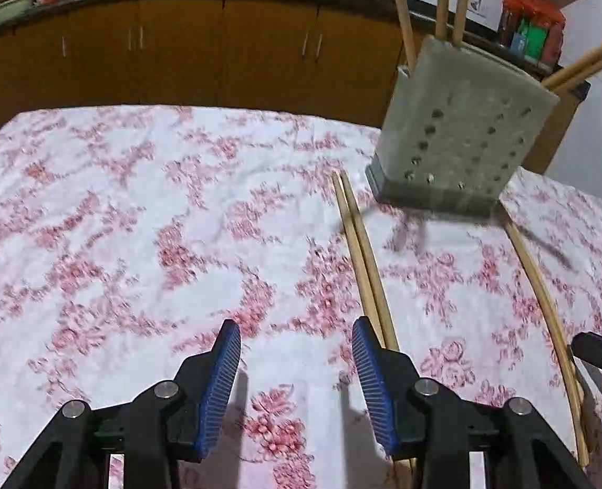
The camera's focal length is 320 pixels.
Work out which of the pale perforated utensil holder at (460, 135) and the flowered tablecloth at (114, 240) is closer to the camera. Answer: flowered tablecloth
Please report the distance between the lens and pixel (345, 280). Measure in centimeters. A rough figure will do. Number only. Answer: 20
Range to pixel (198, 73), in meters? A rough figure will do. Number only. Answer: 1.23
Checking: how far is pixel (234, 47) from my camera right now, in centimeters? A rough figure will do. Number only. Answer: 115
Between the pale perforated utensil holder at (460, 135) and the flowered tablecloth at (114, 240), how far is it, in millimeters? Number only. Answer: 266
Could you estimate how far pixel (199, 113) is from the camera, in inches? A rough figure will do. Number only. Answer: 13
